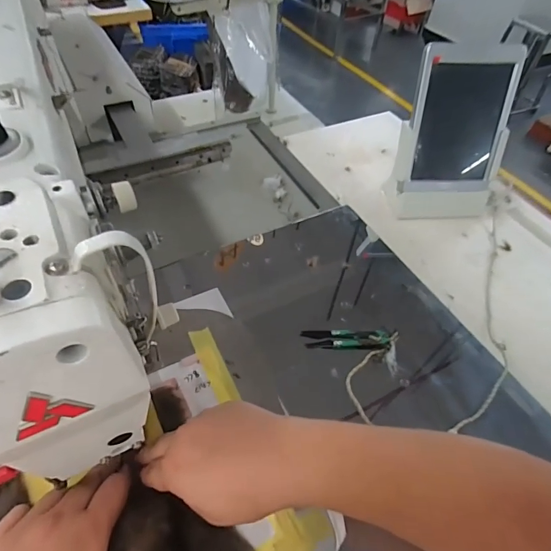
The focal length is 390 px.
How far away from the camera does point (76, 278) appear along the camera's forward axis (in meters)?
0.199

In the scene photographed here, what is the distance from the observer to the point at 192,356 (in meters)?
0.448

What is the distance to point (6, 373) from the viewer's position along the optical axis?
175 mm

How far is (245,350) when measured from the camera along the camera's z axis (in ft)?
1.512

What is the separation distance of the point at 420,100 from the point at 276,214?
0.883ft

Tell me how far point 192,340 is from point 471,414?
1.069 ft

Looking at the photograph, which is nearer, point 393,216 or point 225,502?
point 225,502

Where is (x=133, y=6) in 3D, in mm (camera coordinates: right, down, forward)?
(-575, -1085, 1547)

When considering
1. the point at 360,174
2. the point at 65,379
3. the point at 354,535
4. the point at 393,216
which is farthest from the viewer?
the point at 360,174

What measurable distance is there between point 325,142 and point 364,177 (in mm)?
123

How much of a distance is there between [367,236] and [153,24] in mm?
1539

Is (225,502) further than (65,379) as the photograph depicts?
Yes

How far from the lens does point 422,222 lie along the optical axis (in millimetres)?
643

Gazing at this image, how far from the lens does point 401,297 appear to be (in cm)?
51.9

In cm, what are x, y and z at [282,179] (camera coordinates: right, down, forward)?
(1.2, -16.8, 67.2)

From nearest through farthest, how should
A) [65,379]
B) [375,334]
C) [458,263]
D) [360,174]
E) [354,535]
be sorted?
1. [65,379]
2. [354,535]
3. [375,334]
4. [458,263]
5. [360,174]

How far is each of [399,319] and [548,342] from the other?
18.9 cm

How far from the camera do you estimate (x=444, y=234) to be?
0.630 metres

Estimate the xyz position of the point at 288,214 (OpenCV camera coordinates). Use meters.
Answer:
(0.021, -0.100, 0.626)

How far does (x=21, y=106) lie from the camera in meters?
0.294

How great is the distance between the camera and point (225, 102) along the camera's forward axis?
911 mm

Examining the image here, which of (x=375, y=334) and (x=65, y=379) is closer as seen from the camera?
(x=65, y=379)

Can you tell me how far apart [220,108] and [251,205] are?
16.00 inches
